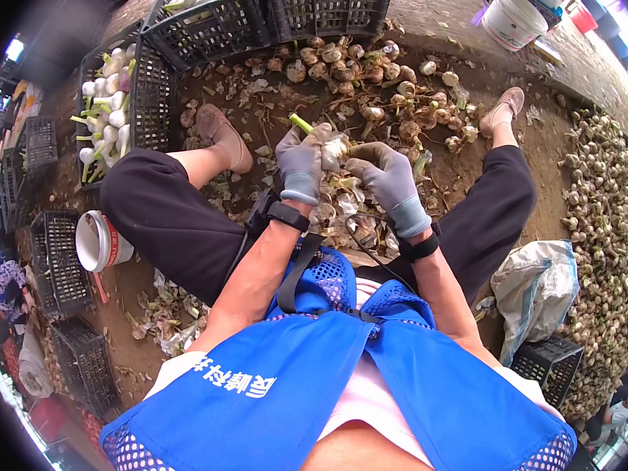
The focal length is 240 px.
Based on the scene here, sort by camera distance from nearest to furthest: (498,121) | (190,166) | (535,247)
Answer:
(190,166) < (498,121) < (535,247)

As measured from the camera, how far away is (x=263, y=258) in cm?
31.9

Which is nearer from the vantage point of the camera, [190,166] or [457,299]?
[457,299]

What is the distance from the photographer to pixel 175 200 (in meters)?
0.292

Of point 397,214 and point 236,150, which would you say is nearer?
point 397,214

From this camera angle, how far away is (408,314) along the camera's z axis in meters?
0.285

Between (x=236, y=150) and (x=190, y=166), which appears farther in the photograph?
(x=236, y=150)

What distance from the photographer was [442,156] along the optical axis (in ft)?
2.022

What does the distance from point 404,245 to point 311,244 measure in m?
0.143

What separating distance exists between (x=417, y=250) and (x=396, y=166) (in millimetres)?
115

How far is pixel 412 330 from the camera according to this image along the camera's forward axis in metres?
0.202

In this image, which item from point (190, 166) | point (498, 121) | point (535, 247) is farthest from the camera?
point (535, 247)

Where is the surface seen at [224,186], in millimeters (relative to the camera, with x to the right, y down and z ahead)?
(-268, -143, 678)

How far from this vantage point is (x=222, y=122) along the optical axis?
563mm

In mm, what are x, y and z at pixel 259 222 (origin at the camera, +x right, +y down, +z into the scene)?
(-79, -19, 347)

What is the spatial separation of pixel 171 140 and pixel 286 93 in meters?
0.377

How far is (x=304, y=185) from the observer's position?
1.072ft

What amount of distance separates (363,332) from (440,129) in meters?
0.661

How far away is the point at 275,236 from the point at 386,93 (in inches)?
21.63

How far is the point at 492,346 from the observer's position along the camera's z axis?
0.645 metres

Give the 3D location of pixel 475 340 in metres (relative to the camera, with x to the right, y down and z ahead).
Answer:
(0.225, 0.151, 0.265)

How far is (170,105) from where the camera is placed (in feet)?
1.891

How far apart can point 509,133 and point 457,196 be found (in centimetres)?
25.9
